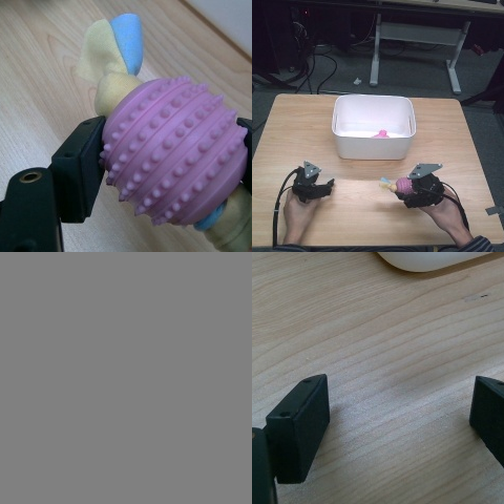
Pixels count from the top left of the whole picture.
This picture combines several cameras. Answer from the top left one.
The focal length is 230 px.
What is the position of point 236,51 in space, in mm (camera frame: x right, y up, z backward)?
(108, 72, -211)

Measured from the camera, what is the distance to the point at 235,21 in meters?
0.188

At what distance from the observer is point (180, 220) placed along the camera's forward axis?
0.078 metres

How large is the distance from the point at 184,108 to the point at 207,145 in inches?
0.59

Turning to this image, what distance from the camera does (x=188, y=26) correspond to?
0.226 metres

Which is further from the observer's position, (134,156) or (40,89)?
(40,89)

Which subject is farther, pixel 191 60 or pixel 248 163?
pixel 191 60

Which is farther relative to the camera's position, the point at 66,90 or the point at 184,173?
the point at 66,90

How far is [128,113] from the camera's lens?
82 mm

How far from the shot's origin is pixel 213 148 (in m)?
0.073

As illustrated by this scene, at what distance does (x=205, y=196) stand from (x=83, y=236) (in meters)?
0.119

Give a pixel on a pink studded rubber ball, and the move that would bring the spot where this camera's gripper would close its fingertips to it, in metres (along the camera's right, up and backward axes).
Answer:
(173, 152), offset (-0.006, -0.002, 0.038)

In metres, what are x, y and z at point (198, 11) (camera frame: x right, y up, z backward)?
(0.072, 0.115, -0.221)

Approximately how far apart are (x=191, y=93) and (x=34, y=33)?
206 millimetres

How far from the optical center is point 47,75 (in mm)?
215

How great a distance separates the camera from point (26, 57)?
0.734 feet

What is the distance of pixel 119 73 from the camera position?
103 millimetres

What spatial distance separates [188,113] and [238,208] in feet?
0.130
